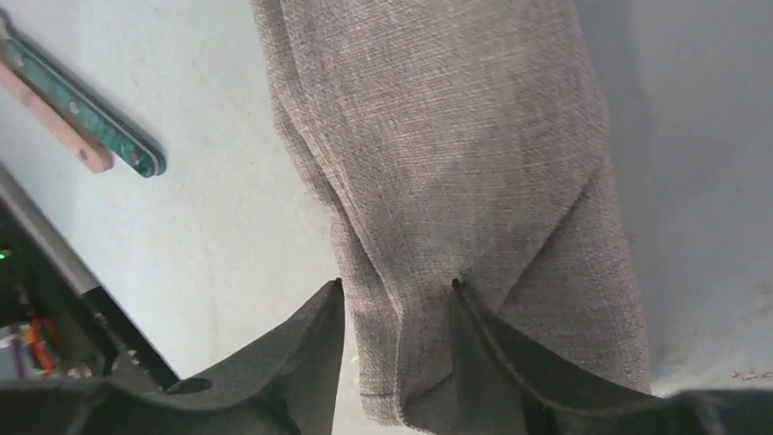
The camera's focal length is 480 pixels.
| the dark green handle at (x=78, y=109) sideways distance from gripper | left: 15.1 cm |
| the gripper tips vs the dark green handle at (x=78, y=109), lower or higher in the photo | lower |
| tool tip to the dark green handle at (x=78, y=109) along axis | 10.9 cm |
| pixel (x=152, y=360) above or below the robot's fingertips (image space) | below |
